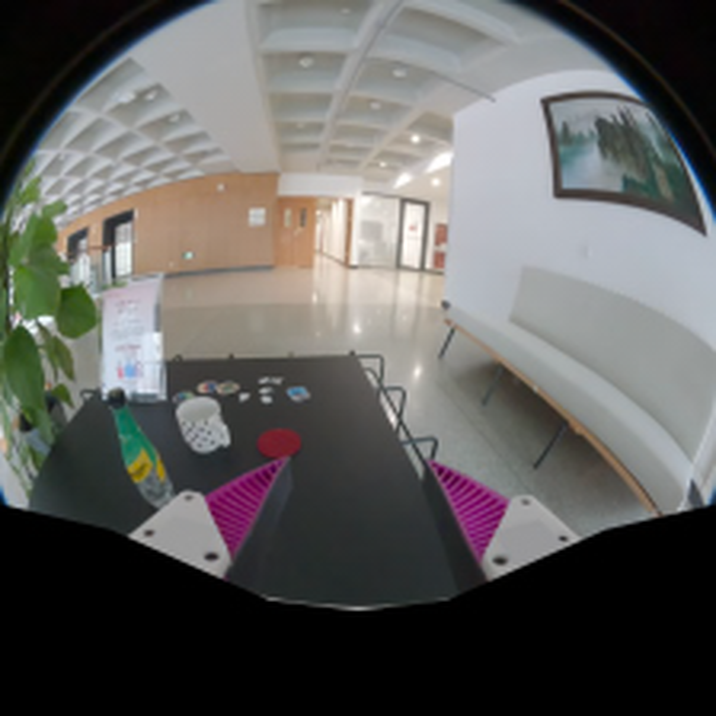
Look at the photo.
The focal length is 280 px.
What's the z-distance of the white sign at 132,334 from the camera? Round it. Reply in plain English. Approximately 0.6 m.
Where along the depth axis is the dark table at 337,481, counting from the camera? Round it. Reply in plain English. It's 0.4 m away.
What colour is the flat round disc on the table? The flat round disc is red.
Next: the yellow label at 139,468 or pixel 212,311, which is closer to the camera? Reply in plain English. I'd say the yellow label at 139,468.
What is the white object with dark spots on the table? It is a cup.
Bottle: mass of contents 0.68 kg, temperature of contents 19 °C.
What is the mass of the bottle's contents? The mass of the bottle's contents is 0.68 kg.
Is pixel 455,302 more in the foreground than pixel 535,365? no
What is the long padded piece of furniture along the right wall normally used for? Sitting on
